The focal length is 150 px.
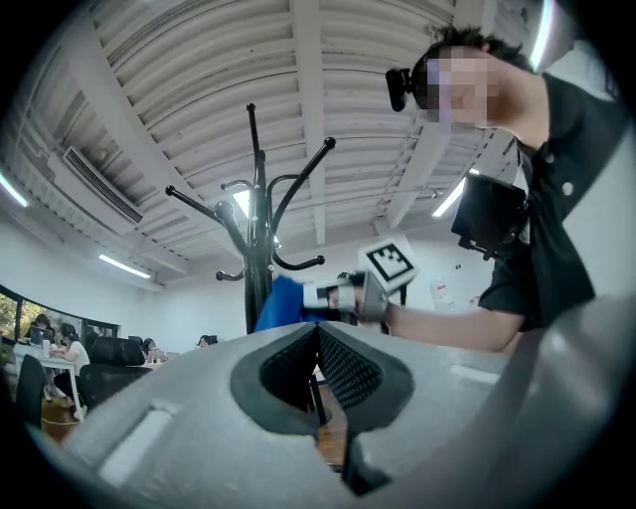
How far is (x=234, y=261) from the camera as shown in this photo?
3185 millimetres

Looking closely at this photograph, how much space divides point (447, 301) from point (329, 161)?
3.414 meters

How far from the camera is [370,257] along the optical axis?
18.5 cm

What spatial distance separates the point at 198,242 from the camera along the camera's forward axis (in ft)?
8.920

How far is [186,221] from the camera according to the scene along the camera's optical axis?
2105mm

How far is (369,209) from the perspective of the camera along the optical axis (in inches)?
120.32

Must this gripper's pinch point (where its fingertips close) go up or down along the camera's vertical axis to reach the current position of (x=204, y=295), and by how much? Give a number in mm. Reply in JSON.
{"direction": "down", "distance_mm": 1005}

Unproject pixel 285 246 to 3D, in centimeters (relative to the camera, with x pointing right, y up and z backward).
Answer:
(-71.1, 9.3, -332.0)

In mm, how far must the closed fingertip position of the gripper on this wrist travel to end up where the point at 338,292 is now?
74

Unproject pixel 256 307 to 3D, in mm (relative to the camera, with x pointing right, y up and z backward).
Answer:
(-95, -90, -218)

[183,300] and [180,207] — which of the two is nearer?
[180,207]

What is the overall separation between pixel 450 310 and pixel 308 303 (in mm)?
3623

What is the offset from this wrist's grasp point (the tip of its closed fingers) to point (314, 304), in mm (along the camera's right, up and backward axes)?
(-11, -13, -65)

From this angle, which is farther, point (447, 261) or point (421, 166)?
point (447, 261)

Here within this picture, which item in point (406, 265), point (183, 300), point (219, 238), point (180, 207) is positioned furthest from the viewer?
point (183, 300)

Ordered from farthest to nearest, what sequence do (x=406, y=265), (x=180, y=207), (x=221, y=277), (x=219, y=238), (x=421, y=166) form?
(x=219, y=238) > (x=421, y=166) > (x=180, y=207) > (x=221, y=277) > (x=406, y=265)

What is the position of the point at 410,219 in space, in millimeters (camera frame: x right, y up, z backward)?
(2390, 793, -3435)

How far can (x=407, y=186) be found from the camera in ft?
7.505

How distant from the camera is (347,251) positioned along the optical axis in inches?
128.41

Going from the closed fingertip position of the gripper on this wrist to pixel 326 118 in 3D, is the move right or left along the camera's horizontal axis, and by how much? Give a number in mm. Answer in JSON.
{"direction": "right", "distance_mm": 95}

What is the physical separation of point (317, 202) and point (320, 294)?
2.274m

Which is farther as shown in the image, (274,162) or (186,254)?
(186,254)

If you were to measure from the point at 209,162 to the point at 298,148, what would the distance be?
3.673 feet

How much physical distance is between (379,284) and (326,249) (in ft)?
10.246

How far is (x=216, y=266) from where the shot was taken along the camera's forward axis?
315.8cm

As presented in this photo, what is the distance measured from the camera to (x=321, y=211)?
7.969 feet

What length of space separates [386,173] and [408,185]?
461 mm
